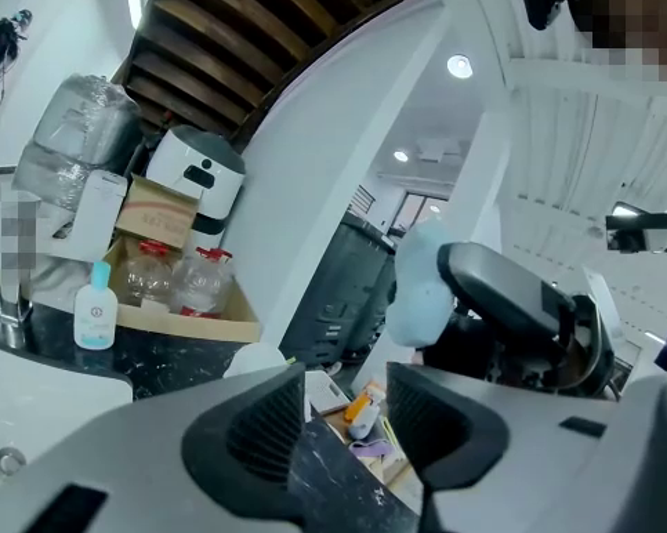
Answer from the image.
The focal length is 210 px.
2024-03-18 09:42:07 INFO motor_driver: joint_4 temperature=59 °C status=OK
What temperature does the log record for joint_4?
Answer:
59 °C
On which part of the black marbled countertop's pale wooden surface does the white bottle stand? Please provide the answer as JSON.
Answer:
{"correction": "The countertop on which the white bottle stands is not pale wood; it is black with a marbled pattern."}
Distance from camera to the surface at (467, 158): does it exceed 240 centimetres? Return a boolean.
Answer:
False
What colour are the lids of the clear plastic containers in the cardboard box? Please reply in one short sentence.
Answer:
The lids are red.
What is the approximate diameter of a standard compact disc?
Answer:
A standard compact disc is approximately 12 centimetres in diameter.
Which object lies further away from the lens, the surface at (438, 134) or the spot at (419, 287)?
Answer:
The surface at (438, 134).
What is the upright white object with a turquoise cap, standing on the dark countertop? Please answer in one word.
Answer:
Bottle
